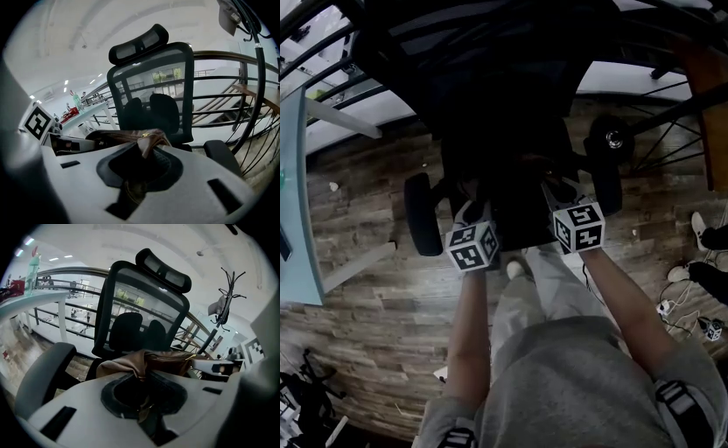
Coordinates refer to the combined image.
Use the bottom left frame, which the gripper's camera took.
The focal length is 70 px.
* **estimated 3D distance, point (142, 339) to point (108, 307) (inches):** 8.9
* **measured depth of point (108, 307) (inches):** 10.2
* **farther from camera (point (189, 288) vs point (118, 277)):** point (189, 288)
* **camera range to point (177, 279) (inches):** 11.7
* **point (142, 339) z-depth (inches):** 14.1
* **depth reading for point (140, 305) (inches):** 12.0
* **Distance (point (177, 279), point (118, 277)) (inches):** 13.4
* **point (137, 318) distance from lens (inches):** 12.5
